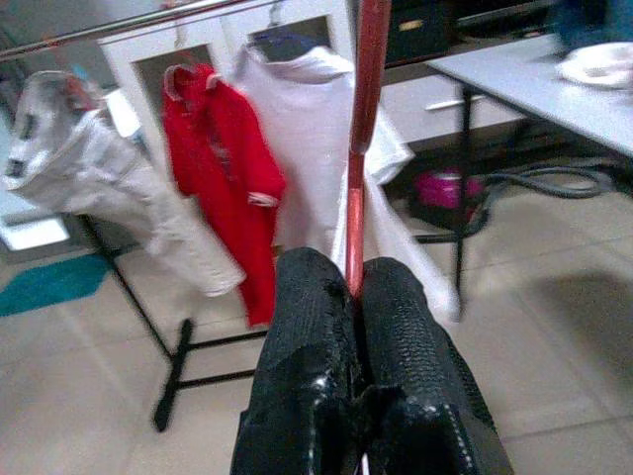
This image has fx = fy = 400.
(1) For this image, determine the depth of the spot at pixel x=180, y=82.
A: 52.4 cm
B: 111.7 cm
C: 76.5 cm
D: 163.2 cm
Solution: C
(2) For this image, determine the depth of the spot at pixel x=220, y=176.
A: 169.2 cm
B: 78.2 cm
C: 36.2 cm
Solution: B
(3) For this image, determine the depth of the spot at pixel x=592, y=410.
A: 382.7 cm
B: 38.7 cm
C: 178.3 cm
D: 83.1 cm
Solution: D
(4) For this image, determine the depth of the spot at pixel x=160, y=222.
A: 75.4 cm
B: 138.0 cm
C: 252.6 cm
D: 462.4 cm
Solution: A
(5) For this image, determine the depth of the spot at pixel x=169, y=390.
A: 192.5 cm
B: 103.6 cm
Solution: B
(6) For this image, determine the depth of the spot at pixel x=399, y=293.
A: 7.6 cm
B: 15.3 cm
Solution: A
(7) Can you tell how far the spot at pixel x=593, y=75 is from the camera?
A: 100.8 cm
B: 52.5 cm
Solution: B
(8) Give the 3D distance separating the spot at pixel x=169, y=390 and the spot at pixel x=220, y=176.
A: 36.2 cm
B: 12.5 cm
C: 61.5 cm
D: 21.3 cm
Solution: C
